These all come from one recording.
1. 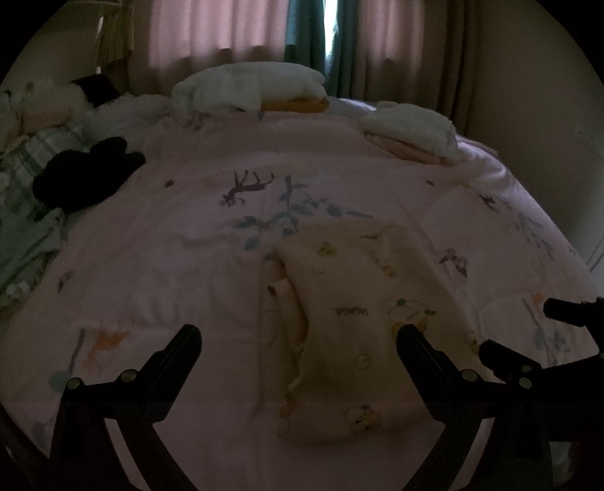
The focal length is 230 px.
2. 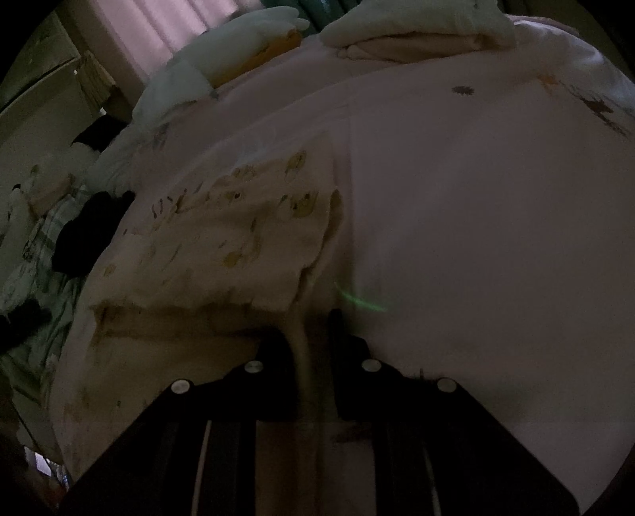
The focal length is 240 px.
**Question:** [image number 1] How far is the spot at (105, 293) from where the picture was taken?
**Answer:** 211 mm

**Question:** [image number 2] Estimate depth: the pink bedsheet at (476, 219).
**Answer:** 96 mm

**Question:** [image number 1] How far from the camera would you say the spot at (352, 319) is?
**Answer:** 172 mm

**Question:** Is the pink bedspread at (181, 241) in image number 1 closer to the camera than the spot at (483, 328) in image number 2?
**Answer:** no

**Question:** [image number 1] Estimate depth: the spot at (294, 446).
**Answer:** 128 mm

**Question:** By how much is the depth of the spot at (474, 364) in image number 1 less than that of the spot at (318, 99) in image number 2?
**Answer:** 119 mm

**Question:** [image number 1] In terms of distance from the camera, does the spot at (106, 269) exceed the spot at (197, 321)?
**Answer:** yes

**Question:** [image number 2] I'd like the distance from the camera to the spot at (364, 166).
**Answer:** 155 mm

